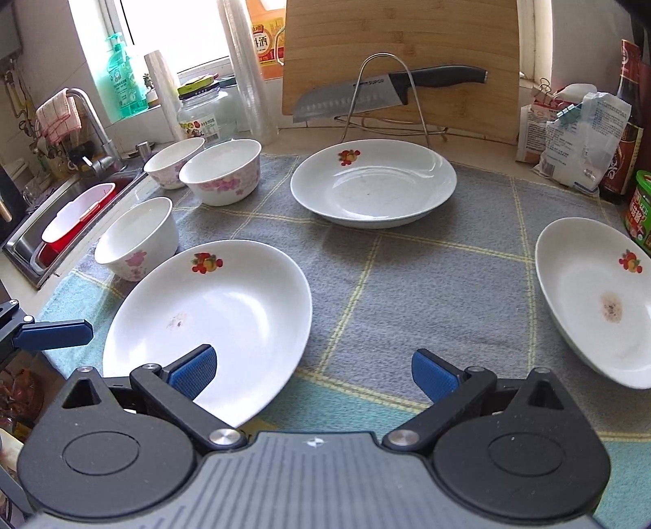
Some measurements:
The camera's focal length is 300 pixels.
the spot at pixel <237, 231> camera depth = 0.33 m
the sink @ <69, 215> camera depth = 0.56 m
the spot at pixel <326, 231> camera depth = 0.31 m
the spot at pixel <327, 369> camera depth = 0.21 m
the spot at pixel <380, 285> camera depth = 0.25 m
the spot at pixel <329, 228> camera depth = 0.31 m
